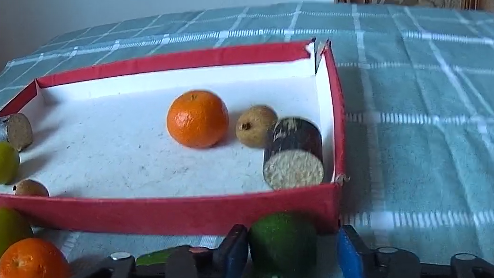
Q1. Tell me the width of the orange at pixel (197, 116) in the real world. Measure in cm. Number only.
A1. 4.3

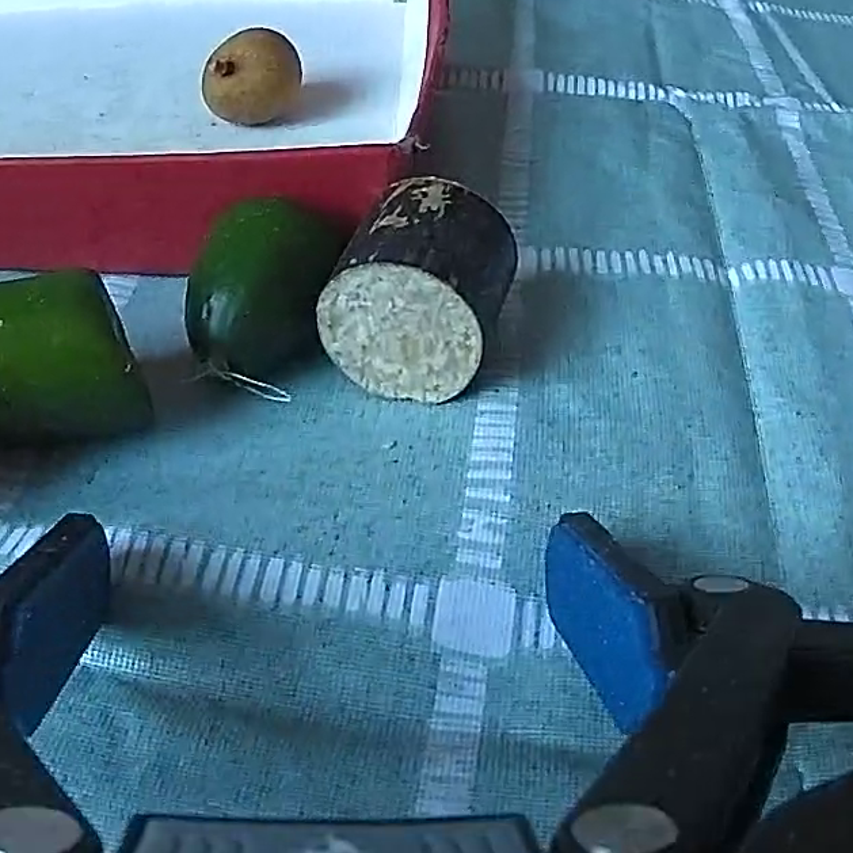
Q2. Tell me the width of the small brown fuzzy kiwi at pixel (252, 76) in the real world. Measure in cm. Number only.
A2. 2.9

